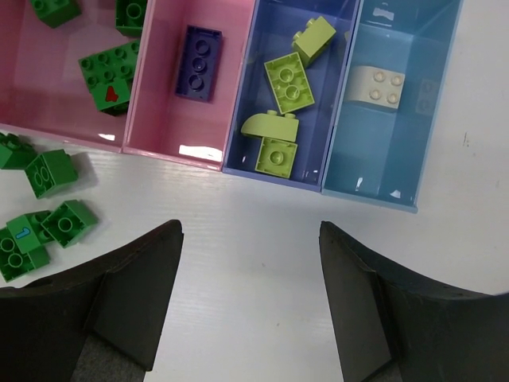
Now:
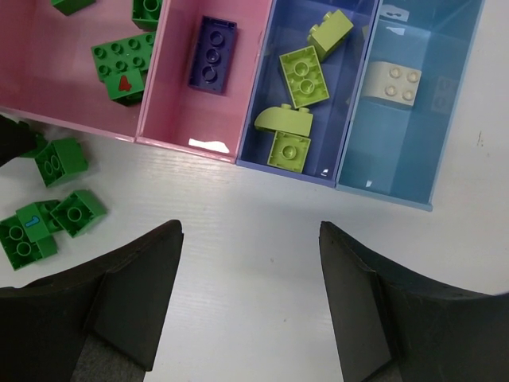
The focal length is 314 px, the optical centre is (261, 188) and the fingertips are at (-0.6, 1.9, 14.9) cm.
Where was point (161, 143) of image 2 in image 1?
[147, 153]
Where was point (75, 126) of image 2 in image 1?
[63, 138]
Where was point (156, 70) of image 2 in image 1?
[141, 79]
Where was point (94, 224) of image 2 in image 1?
[85, 233]
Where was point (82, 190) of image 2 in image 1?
[72, 201]
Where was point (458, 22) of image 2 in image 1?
[439, 25]
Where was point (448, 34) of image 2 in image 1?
[430, 37]
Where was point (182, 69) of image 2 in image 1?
[169, 78]
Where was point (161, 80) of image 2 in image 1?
[146, 89]
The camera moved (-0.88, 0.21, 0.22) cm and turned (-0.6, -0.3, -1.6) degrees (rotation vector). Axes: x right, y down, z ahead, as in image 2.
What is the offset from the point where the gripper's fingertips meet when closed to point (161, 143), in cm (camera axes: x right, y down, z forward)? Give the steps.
In image 1: (147, 153)
Lens distortion: small
With the camera's turn undone = (147, 153) rotated by (0.6, 0.3, 1.6) degrees = (150, 147)
Parallax in x = 150 - 161 = -11 px
Pixels from centre = 150 - 261 = -111 px
Depth = (focal length · move right - pixels from centre · move ahead) / parallax = (314 · (-0.88) - (-111) · 0.22) / (-11) = (-276.32 - (-24.42)) / (-11) = -251.9 / (-11) = 22.9 cm
Right of the camera = (x - centre x) · depth / focal length = (161 - 261) · 22.9 / 314 = -7.3 cm
Down from the camera = (y - centre y) · depth / focal length = (143 - 188) · 22.9 / 314 = -3.3 cm
Offset = (right, down, depth) - fingertips = (-7.3, -3.3, 22.9) - (-0.6, 1.9, 14.9) = (-6.7, -5.2, 8.0) cm
Between the fingers? no
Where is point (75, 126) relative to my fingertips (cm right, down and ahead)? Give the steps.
In image 1: (63, 138)
Lens distortion: small
With the camera's turn undone = (63, 138) rotated by (0.6, 0.3, 1.6) degrees = (66, 129)
Parallax in x = 66 - 75 = -9 px, too small to triangulate
Estimated depth ≈ 22.4 cm
Right of the camera ≈ -13.4 cm
Down from the camera ≈ -4.5 cm
Offset = (right, down, depth) - fingertips = (-13.4, -4.5, 22.4) - (-0.6, 1.9, 14.9) = (-12.8, -6.4, 7.5) cm
Between the fingers? no
